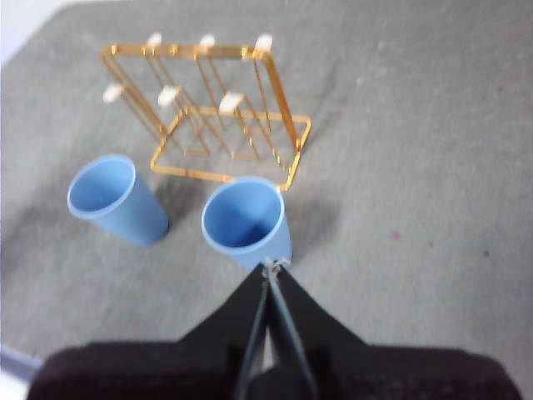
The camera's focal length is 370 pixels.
width of the blue cup at pixel (98, 199) in cm?
Approx. 7.3 centimeters
real length of the blue cup at pixel (98, 199) in cm?
Approx. 11.6 centimeters
